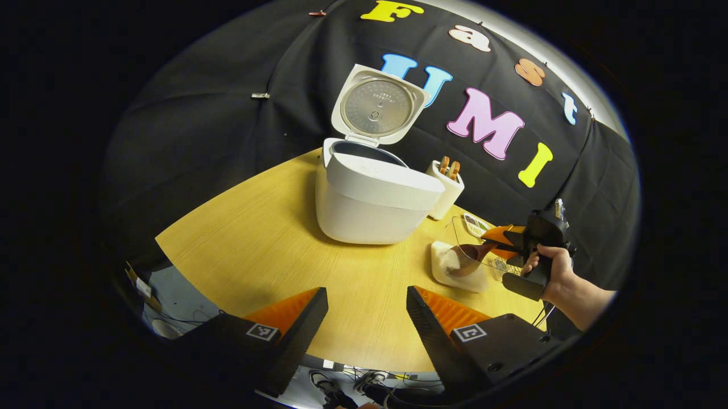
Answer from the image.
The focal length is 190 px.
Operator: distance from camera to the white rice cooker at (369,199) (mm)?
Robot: roughly 276 millimetres
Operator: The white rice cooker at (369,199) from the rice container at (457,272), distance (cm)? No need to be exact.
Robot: roughly 28 centimetres
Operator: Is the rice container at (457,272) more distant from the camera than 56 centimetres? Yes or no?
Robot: no
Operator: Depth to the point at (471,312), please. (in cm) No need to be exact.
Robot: roughly 9 centimetres
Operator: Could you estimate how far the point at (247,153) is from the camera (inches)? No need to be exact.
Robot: roughly 29 inches
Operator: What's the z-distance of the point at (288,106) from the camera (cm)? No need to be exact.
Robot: roughly 68 centimetres
